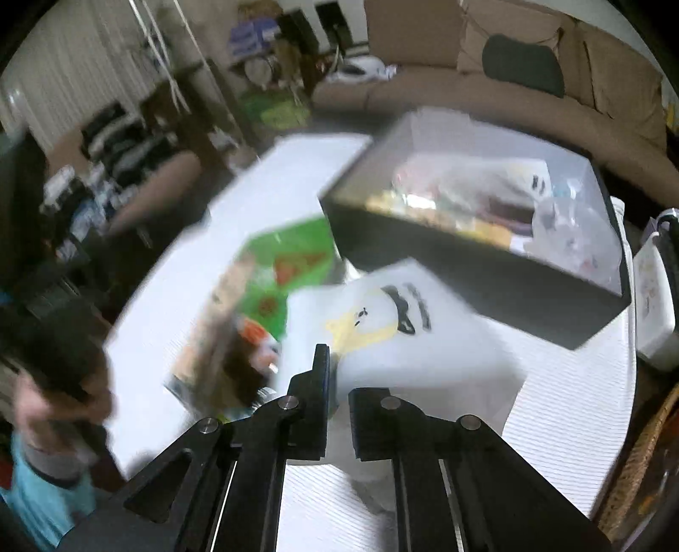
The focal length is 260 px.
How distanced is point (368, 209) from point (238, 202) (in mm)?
396

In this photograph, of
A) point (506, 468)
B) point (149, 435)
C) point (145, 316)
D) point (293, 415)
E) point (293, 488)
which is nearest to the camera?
point (506, 468)

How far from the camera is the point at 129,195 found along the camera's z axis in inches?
29.63

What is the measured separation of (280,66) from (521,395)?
6.351ft

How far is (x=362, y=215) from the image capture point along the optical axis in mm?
250

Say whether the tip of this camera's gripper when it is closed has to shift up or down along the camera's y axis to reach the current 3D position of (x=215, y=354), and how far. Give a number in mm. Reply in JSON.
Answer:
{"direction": "down", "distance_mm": 52}

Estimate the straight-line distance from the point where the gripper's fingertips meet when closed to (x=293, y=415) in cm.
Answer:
5.6

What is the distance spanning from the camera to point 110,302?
718 mm

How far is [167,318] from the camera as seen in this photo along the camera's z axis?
0.397 m

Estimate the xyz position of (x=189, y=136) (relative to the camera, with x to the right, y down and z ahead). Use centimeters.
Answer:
(-58.4, -59.5, 82.6)

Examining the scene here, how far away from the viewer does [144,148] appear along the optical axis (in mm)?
767

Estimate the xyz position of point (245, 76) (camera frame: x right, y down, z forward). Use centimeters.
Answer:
(-62.3, -145.8, 135.2)

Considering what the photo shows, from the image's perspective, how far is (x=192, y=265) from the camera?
1.495 ft

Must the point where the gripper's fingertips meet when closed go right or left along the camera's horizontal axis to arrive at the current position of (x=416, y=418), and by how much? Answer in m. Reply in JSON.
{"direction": "right", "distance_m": 0.025}

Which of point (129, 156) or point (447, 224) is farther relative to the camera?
point (129, 156)

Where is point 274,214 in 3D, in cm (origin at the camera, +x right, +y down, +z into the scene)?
(-10.9, -12.5, 46.7)

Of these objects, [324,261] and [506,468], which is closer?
[506,468]

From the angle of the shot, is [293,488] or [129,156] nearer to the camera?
[293,488]

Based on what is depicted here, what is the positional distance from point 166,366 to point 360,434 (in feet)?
1.293

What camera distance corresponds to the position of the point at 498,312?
0.807ft

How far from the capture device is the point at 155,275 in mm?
483

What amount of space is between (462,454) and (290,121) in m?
1.530

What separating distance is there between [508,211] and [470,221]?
0.195ft

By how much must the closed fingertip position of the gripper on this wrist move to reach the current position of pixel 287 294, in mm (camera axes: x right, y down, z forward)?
(-52, -23, 159)

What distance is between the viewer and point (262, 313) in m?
0.287

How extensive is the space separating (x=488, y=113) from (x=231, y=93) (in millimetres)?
1255

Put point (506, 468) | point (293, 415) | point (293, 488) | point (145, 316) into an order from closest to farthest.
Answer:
point (506, 468)
point (293, 415)
point (293, 488)
point (145, 316)
